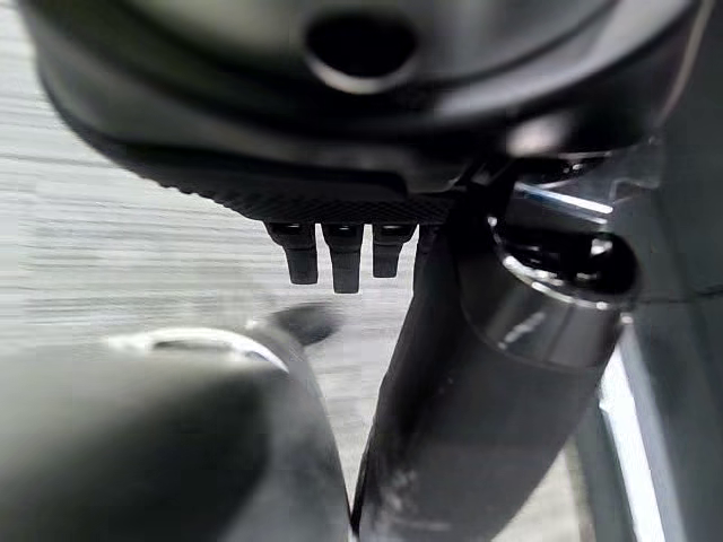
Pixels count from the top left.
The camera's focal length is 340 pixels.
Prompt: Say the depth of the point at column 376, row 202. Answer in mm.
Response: 72 mm.

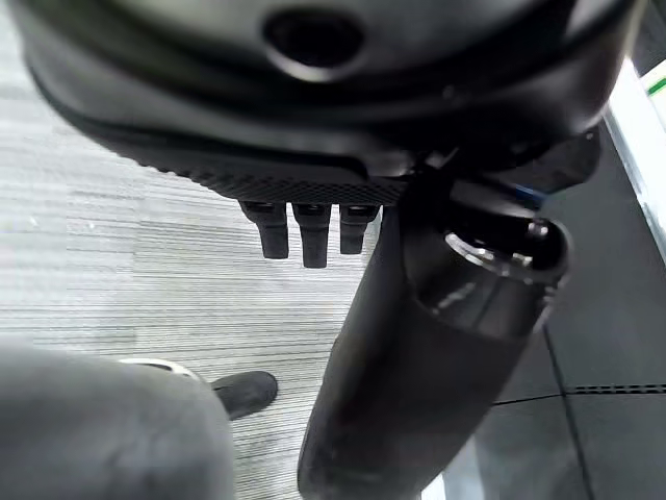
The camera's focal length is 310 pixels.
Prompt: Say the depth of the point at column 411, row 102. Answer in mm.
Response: 50 mm.

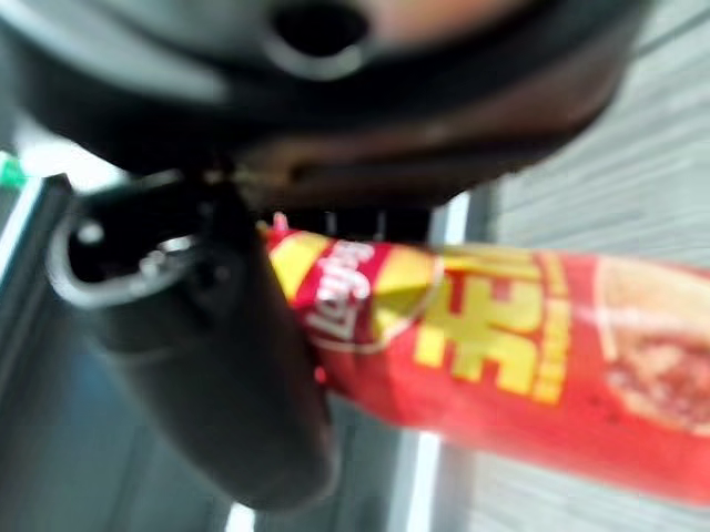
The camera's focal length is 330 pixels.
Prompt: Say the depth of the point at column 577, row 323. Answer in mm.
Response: 65 mm.

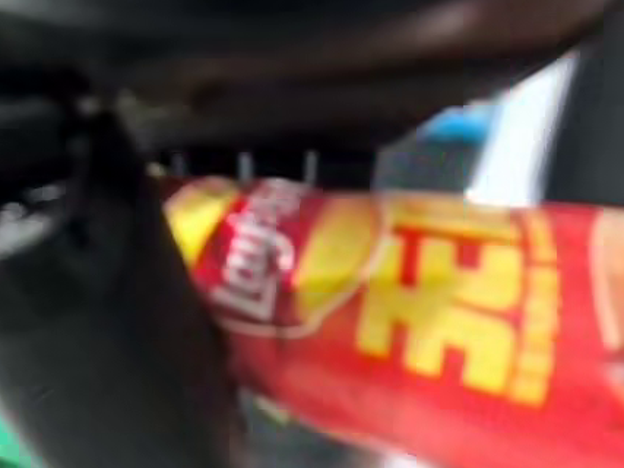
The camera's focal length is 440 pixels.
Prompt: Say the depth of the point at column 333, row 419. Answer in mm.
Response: 73 mm.

